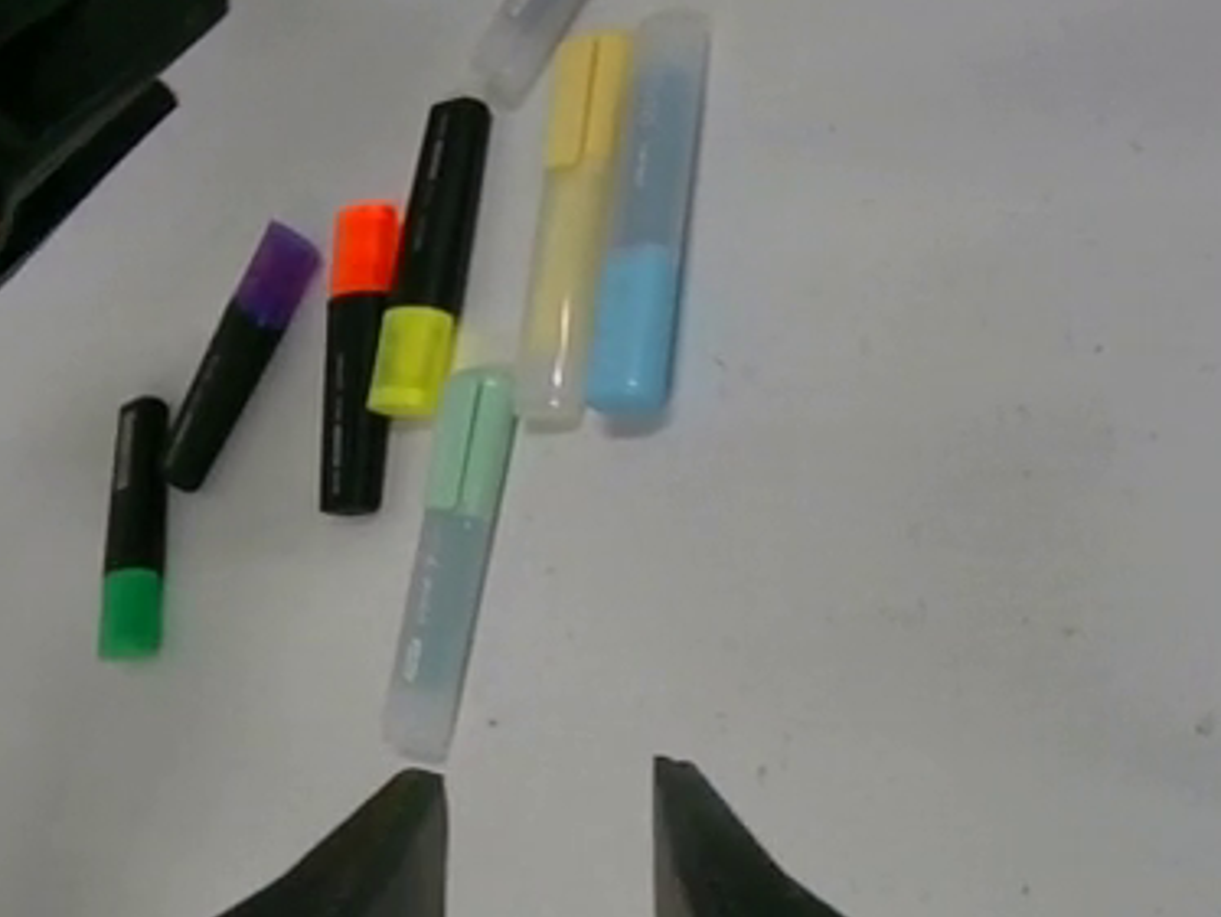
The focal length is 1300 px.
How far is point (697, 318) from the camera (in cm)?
35.6
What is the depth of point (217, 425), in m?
0.48
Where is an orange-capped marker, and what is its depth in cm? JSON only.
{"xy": [367, 233], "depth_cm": 43.0}
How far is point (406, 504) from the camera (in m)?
0.42
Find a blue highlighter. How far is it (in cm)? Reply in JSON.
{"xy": [670, 47], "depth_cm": 36.8}
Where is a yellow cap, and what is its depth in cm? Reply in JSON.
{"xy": [416, 341], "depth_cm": 40.7}
